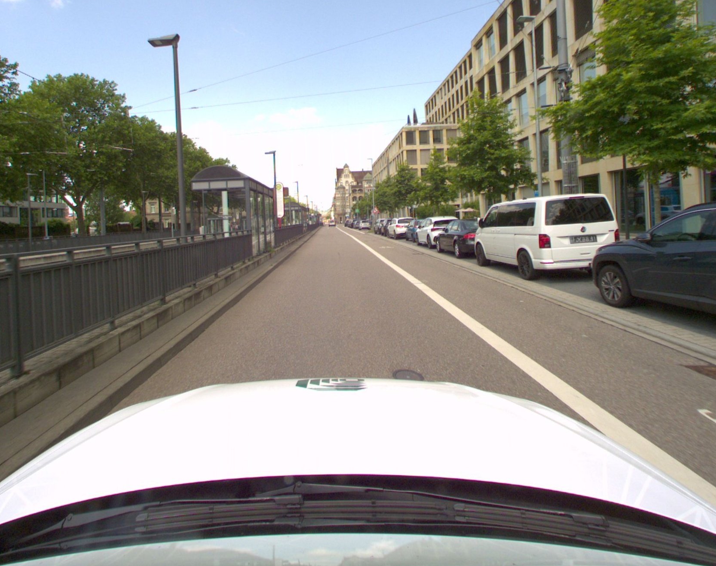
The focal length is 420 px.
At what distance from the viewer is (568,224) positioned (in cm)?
953

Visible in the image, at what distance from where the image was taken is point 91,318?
4.24 metres

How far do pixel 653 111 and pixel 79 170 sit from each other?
137 ft

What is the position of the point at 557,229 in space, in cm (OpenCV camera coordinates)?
(435, -120, 957)

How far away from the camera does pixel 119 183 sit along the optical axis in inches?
1779

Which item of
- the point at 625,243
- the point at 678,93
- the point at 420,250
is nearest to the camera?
the point at 625,243

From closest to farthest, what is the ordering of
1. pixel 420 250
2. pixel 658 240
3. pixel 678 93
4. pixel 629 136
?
pixel 658 240
pixel 678 93
pixel 629 136
pixel 420 250

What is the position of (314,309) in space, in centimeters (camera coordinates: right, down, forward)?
(-79, 43, 740)

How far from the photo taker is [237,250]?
10.8m

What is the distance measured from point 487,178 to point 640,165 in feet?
32.8

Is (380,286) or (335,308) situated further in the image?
(380,286)

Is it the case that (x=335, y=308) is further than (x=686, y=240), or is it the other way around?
(x=335, y=308)

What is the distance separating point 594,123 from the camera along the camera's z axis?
39.3 feet

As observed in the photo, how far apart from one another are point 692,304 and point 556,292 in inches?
117

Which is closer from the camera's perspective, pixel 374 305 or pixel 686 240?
pixel 686 240

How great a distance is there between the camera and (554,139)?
13.4 meters

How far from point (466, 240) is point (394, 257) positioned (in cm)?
346

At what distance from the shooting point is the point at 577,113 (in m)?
12.6

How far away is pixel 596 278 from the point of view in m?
7.79

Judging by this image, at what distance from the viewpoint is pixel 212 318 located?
6432mm

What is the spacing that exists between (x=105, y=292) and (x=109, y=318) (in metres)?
0.29

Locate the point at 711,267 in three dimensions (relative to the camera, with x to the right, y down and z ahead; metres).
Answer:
(4.31, -0.22, 5.56)

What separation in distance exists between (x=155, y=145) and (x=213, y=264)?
42.2m
